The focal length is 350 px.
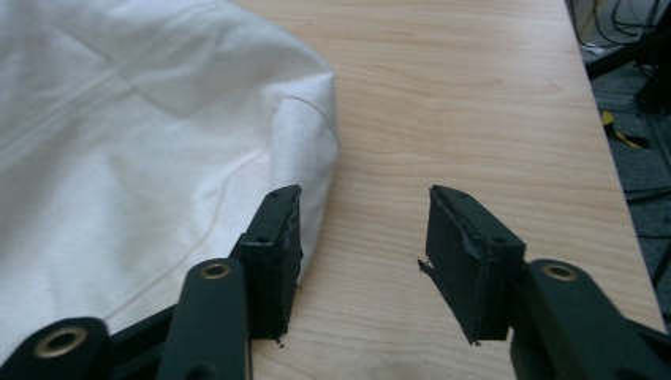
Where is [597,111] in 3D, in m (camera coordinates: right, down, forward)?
(0.179, -0.053, 0.233)

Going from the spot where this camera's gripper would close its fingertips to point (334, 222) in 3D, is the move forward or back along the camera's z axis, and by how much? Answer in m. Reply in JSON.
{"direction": "forward", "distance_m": 0.077}

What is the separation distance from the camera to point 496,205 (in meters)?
0.191

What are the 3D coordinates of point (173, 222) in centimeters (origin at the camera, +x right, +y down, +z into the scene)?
(-8.8, 1.8, 18.6)

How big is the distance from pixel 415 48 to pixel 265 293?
0.279 metres

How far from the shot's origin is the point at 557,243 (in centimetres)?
17.4

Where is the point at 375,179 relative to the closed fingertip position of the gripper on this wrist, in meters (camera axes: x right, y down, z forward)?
(0.016, -0.013, 0.095)

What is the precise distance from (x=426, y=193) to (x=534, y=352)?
13.8 centimetres

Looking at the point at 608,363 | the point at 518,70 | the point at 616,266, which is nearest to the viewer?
the point at 608,363

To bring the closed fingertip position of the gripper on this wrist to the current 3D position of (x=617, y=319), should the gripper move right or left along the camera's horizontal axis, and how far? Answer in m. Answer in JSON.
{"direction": "right", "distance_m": 0.036}

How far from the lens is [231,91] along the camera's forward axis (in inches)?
7.20

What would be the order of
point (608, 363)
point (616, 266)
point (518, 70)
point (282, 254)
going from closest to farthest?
point (608, 363) → point (282, 254) → point (616, 266) → point (518, 70)

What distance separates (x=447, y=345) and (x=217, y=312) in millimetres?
122

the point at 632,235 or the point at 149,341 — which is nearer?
the point at 149,341

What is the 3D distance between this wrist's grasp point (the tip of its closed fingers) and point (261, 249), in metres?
0.048

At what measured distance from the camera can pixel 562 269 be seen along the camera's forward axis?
0.066 m

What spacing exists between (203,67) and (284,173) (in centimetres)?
7.1

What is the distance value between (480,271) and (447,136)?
0.170m

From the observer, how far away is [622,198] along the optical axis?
188 millimetres

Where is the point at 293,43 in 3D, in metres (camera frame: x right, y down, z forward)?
(-0.021, -0.073, 0.171)

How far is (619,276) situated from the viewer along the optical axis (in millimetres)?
161

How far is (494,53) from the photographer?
0.286 meters

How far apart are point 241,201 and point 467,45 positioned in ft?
0.774

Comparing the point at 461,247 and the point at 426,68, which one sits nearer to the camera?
the point at 461,247

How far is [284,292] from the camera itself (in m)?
0.075

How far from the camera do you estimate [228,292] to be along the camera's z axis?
0.200 ft

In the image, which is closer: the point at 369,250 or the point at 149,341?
the point at 149,341
